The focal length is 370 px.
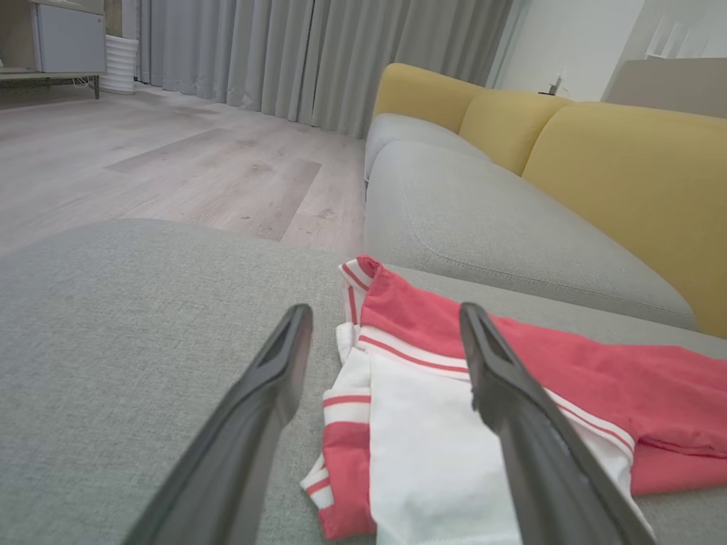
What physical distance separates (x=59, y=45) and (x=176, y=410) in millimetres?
2619

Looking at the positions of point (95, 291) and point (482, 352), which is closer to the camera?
point (482, 352)

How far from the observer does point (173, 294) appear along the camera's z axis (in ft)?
0.84

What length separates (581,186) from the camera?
110.0 cm

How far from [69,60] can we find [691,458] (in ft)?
9.35

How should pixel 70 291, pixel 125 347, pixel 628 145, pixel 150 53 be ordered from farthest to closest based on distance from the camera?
1. pixel 150 53
2. pixel 628 145
3. pixel 70 291
4. pixel 125 347

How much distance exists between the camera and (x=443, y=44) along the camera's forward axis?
3167 millimetres

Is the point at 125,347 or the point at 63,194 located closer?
the point at 125,347

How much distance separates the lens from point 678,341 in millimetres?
367

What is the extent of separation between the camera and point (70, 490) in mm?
137

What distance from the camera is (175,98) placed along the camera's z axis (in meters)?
3.01

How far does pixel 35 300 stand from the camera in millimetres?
231

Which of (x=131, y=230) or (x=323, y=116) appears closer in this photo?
(x=131, y=230)

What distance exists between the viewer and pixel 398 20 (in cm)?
308.7

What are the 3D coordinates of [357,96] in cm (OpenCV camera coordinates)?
(-5.5, -156.9, 335.3)

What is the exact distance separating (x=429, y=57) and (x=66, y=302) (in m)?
3.60

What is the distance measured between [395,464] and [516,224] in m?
0.60

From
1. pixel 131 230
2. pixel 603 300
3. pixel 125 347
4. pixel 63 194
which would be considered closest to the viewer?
pixel 125 347

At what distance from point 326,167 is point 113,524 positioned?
2214 millimetres

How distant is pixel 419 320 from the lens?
22.7cm

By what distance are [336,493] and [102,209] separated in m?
1.28

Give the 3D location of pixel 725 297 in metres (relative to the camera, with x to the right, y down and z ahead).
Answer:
(0.647, 0.044, 0.602)

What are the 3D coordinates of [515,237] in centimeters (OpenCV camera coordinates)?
(25.8, -6.0, 61.8)
